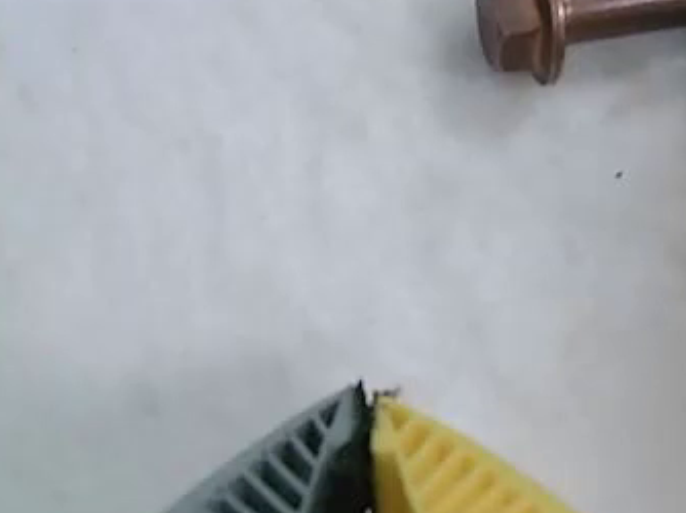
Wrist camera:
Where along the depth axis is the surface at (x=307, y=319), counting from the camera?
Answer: Roughly 0.158 m
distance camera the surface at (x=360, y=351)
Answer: Roughly 0.156 m
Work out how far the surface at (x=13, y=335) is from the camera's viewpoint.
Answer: Roughly 0.166 m
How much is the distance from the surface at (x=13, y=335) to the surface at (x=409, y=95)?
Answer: Roughly 0.080 m
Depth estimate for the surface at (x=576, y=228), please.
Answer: Roughly 0.154 m
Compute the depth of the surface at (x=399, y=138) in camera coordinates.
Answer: Roughly 0.161 m
